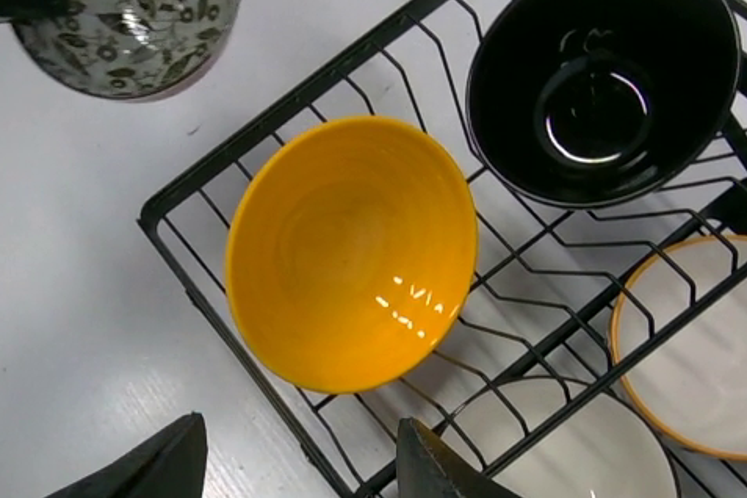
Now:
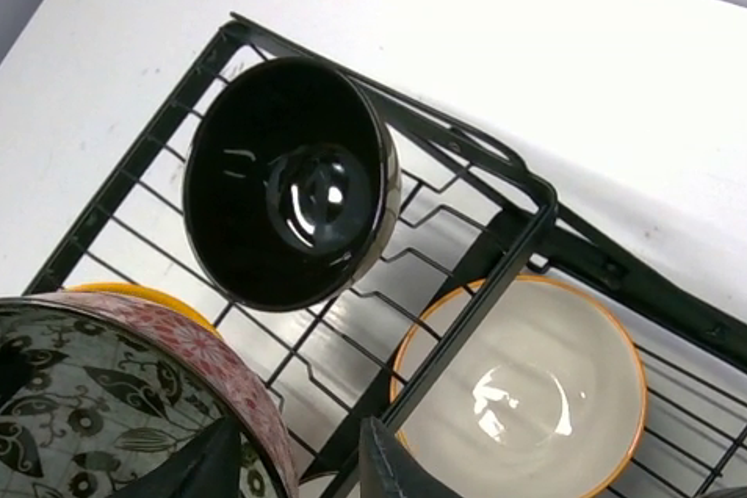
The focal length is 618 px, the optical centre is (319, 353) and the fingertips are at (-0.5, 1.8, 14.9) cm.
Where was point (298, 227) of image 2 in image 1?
[552, 135]
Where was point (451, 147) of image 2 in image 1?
out of view
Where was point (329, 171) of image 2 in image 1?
[603, 88]
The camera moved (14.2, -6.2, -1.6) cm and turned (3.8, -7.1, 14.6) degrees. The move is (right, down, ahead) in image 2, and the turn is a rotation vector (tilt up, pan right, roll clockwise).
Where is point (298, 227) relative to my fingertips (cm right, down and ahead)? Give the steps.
In image 1: (552, 135)
Lens distortion: small
With the camera's turn undone = (552, 135) rotated by (-3.8, 7.1, -14.6) degrees = (576, 108)
Disparity in x = 576 − 298 = 278 px
Pixels from centre = 576 − 319 = 257 px
Depth = (focal length × move right − pixels from centre × move ahead) ÷ disparity = (618 × 14.2 − 257 × (-1.6)) ÷ 278 = (8775.6 − (-411.2)) ÷ 278 = 9186.8 ÷ 278 = 33.0 cm
Right of the camera = (x − centre x) × depth ÷ focal length = (298 − 319) × 33.0 ÷ 618 = -1.1 cm
Down from the camera = (y − centre y) × depth ÷ focal length = (227 − 353) × 33.0 ÷ 618 = -6.7 cm
Offset = (right, down, depth) − fingertips = (-1.1, -6.7, 33.0) − (-0.5, 1.8, 14.9) = (-0.6, -8.5, 18.1) cm
Between the fingers? no
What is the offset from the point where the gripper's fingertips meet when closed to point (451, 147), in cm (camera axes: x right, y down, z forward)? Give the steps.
In image 1: out of view, so can't triangulate
Depth ≈ 27.2 cm
Right of the camera = (x − centre x) × depth ÷ focal length = (451 − 319) × 27.2 ÷ 618 = 5.8 cm
Down from the camera = (y − centre y) × depth ÷ focal length = (147 − 353) × 27.2 ÷ 618 = -9.1 cm
Offset = (right, down, depth) − fingertips = (5.8, -9.1, 27.2) − (-0.5, 1.8, 14.9) = (6.3, -10.9, 12.3) cm
Between the fingers? no
